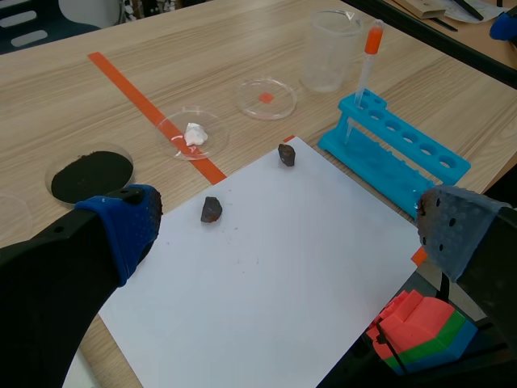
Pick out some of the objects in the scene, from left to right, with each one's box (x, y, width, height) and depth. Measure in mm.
dark plastic chair: [0, 0, 99, 54]; 1028 mm
clear petri dish: [0, 193, 32, 54]; 309 mm
black powder: [51, 151, 82, 53]; 348 mm
white paper sheet: [100, 138, 319, 250]; 298 mm
clear petri dish: [157, 107, 72, 53]; 402 mm
dark brown rock: [201, 196, 21, 27]; 317 mm
clear petri dish: [236, 78, 61, 42]; 465 mm
dark brown rock: [278, 144, 18, 23]; 374 mm
clear plastic beaker: [301, 11, 62, 81]; 415 mm
blue test tube rack: [318, 90, 152, 128]; 368 mm
plastic dropper: [345, 19, 39, 124]; 295 mm

